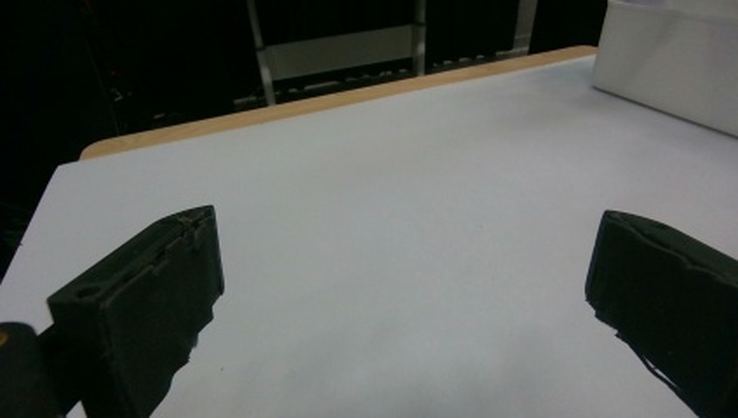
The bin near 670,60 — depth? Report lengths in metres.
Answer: 0.367 m.
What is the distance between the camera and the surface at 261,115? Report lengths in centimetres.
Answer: 48.3 cm.
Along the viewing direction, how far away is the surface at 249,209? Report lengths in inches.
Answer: 11.5 in.
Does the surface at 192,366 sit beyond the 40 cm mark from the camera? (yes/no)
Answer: No.
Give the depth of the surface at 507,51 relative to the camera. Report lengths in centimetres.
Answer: 245.7 cm.
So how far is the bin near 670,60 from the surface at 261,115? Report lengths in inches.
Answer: 17.7 in.
